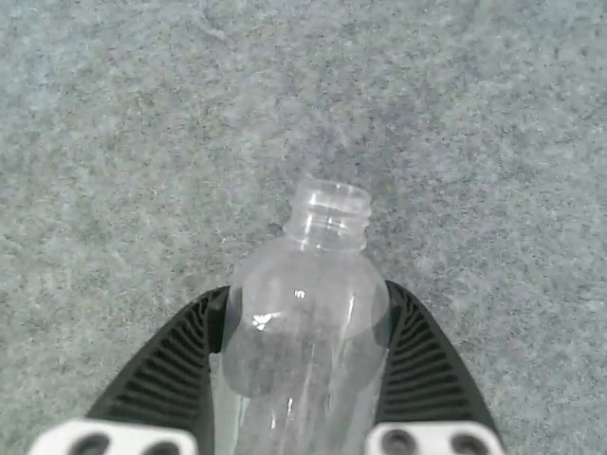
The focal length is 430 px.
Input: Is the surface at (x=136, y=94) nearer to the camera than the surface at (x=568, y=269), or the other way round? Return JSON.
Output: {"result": "surface at (x=568, y=269)"}
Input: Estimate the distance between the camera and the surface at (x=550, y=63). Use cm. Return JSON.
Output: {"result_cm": 21.4}
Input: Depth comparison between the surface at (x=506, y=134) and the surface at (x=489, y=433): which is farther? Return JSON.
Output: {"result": "surface at (x=506, y=134)"}
